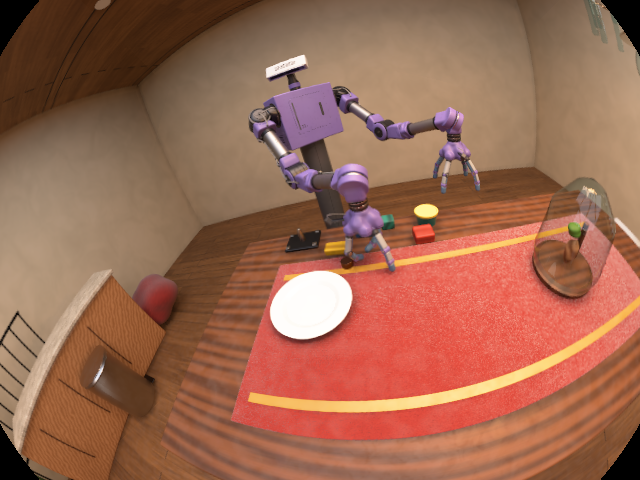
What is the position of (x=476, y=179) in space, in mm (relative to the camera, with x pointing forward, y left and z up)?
(711, -623, 241)

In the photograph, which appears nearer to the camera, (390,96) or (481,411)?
(481,411)

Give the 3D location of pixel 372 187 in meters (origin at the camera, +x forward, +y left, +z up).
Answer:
(3.034, -0.744, 0.744)

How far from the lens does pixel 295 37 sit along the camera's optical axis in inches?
74.49

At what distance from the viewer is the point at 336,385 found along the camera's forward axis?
441 mm

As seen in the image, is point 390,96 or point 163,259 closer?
point 390,96

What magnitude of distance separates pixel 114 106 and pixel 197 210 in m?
2.431

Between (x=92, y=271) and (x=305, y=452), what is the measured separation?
9.808 feet

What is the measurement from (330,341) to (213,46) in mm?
3512

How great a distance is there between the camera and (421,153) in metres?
2.628

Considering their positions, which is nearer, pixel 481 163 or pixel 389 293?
pixel 389 293

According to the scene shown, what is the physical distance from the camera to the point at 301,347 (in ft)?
1.814

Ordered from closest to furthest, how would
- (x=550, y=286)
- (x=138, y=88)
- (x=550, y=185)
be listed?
(x=550, y=286)
(x=550, y=185)
(x=138, y=88)

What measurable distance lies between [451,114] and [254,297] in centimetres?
100.1

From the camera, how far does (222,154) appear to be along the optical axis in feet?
9.681

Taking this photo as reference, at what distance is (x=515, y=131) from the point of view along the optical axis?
208.3cm

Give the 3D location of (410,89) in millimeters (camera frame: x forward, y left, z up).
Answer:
(2143, -1113, 1850)

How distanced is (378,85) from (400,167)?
1144mm

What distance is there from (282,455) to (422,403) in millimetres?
327

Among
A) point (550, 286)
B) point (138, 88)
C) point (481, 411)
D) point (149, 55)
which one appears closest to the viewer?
point (481, 411)

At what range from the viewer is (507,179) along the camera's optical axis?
2235 mm

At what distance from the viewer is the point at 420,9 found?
142.7cm

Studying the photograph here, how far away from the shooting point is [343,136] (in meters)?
2.652
